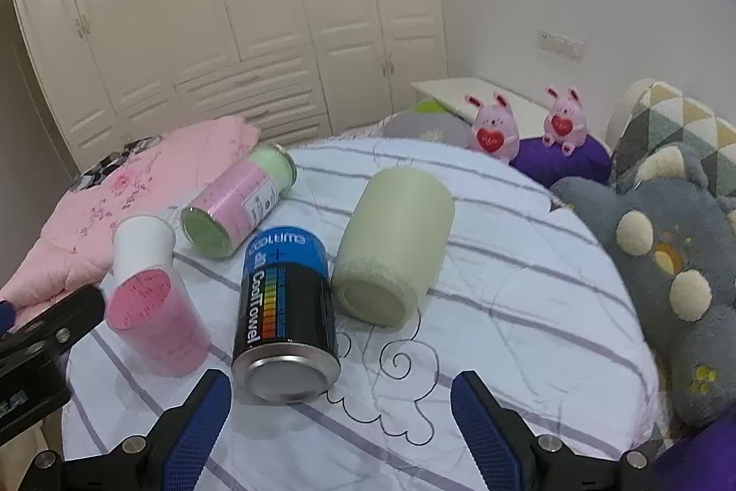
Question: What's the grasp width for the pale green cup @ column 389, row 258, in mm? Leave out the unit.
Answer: 71

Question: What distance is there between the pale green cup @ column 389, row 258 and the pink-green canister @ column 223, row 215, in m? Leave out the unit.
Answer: 0.169

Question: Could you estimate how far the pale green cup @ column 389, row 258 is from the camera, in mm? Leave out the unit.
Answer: 209

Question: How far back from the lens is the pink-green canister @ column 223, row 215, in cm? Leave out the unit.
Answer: 29.6

